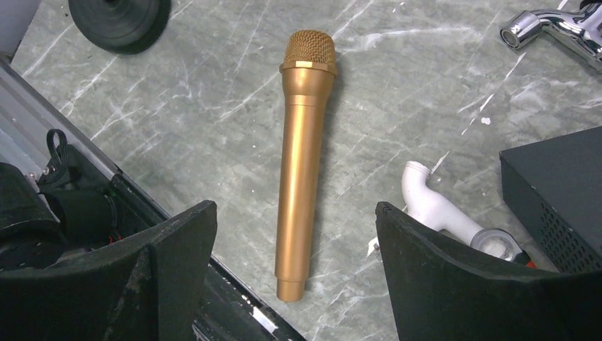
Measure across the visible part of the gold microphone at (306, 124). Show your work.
Real size ~ 22.9 cm
Endpoints: (303, 293), (309, 30)
Size in pixels = sqrt((309 - 303)**2 + (293 - 30)**2) = 263 px
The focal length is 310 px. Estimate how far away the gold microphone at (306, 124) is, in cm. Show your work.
Distance from the camera = focal length * real size / size in pixels = 310 * 22.9 / 263 = 27.0 cm
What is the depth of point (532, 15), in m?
0.228
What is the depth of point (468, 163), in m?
0.257
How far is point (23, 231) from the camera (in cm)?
23.5
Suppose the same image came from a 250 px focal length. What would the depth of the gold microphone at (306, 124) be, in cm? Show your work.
Distance from the camera = focal length * real size / size in pixels = 250 * 22.9 / 263 = 21.8 cm
